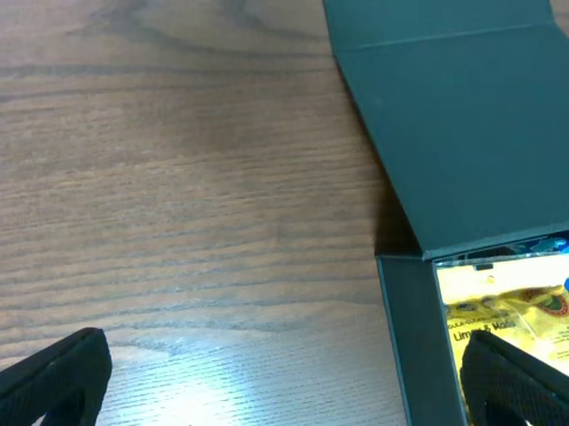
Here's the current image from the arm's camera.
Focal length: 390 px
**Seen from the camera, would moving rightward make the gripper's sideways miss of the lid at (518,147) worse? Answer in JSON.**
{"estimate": "no"}

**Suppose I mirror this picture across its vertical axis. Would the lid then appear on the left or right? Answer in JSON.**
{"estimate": "left"}

